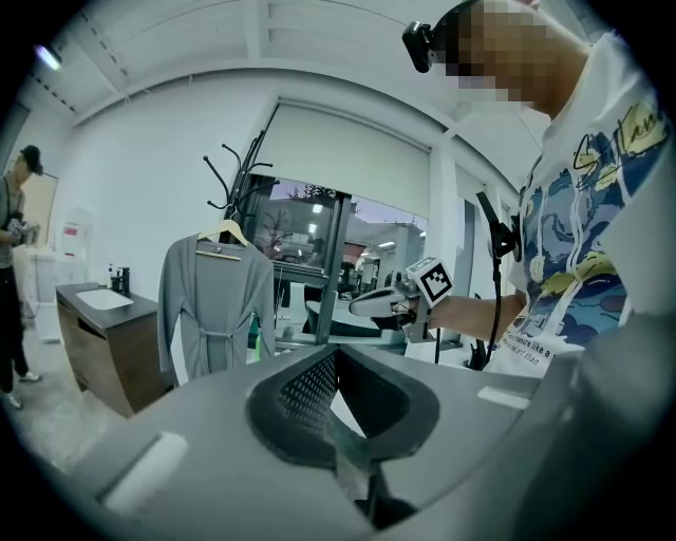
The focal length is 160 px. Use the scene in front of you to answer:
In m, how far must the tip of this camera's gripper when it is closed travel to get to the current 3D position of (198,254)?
0.700

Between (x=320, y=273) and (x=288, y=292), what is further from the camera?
(x=288, y=292)

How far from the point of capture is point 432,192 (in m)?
1.285

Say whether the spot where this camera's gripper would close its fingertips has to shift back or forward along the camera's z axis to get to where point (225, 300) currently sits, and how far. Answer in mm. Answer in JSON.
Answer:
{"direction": "forward", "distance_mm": 458}

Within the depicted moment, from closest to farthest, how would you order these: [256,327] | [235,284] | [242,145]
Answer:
[235,284] < [242,145] < [256,327]

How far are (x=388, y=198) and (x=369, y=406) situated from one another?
4.509 ft

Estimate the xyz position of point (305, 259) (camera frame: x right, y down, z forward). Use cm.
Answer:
(-25.1, -7.1, 120.5)

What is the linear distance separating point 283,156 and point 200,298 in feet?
3.629

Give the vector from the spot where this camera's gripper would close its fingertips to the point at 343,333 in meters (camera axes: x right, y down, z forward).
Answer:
(0.046, 0.623, 1.485)

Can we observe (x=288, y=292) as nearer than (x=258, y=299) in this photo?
No

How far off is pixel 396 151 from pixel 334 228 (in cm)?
96.4

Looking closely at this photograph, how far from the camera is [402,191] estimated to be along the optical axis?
4.092 feet

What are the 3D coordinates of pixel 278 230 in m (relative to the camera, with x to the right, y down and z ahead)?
(-0.465, -0.292, 1.171)

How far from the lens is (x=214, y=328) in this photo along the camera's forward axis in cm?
54.2

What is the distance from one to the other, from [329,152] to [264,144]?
20.34 inches

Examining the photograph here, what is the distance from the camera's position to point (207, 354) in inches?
20.44

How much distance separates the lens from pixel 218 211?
0.812 meters

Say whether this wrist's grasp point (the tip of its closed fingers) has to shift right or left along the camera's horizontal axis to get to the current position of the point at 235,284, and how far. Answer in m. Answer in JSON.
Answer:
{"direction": "left", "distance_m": 0.433}

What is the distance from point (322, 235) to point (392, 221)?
0.714 metres

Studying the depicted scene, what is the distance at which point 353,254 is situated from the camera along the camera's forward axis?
1.405 m

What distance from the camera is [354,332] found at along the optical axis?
162.6 cm

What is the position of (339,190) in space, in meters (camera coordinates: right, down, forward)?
(0.007, -0.587, 1.128)

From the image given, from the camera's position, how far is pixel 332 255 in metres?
1.196

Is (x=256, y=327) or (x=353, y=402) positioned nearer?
(x=353, y=402)

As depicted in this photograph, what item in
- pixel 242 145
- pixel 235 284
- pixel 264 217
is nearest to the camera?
pixel 235 284

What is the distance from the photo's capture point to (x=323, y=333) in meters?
1.179

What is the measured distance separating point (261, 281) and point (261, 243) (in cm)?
62.1
